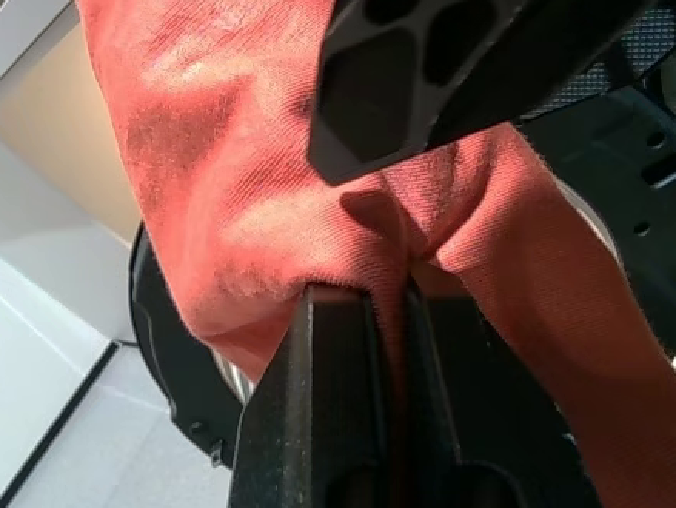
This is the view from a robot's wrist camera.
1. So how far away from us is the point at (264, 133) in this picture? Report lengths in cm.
Around 9.8cm.
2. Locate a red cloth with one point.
(265, 151)
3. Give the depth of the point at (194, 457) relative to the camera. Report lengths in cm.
Around 124.9cm.
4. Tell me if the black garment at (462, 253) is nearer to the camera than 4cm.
I don't see any black garment in this image.
